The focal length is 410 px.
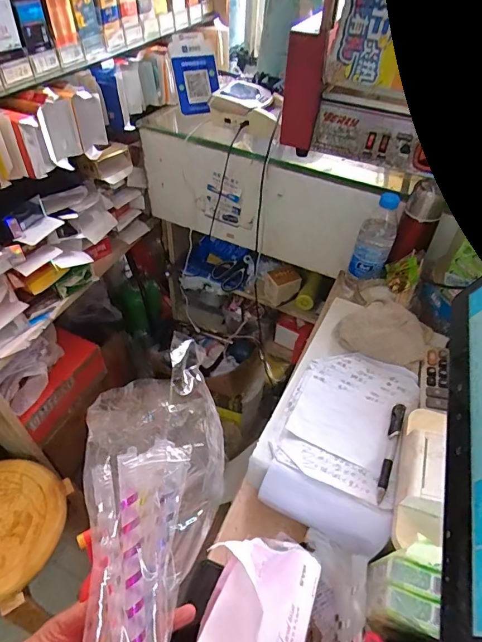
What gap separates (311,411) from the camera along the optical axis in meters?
0.540

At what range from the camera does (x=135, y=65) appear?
2.933 ft

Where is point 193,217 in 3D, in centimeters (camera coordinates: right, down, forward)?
(-12.3, -26.8, 104.5)

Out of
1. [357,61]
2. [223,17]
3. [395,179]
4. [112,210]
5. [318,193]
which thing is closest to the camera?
[357,61]

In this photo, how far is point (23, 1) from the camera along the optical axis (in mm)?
651

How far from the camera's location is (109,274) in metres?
1.239

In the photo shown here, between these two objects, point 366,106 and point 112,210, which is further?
point 112,210

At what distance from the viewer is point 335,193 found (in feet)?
2.789

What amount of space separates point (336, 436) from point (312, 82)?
63.6 centimetres

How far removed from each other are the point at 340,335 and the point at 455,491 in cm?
31.0

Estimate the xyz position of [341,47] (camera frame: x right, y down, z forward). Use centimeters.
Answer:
(17.1, -46.8, 69.4)

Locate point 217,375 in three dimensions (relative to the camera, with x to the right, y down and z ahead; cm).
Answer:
(-7.2, 16.7, 123.3)

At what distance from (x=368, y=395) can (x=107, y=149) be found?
745mm

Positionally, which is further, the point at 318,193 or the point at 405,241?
the point at 318,193

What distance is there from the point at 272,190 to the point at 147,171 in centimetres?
34.2

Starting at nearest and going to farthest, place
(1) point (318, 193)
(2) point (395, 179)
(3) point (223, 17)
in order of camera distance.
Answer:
(2) point (395, 179)
(1) point (318, 193)
(3) point (223, 17)

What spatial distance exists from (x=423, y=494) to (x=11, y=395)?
2.692 feet

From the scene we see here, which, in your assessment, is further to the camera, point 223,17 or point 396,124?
point 223,17

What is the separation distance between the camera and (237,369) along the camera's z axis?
1268 millimetres

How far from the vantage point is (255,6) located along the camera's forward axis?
4.397 feet

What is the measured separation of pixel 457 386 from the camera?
1.318 feet

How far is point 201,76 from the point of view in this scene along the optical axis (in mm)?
945

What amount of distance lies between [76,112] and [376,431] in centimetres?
73.6
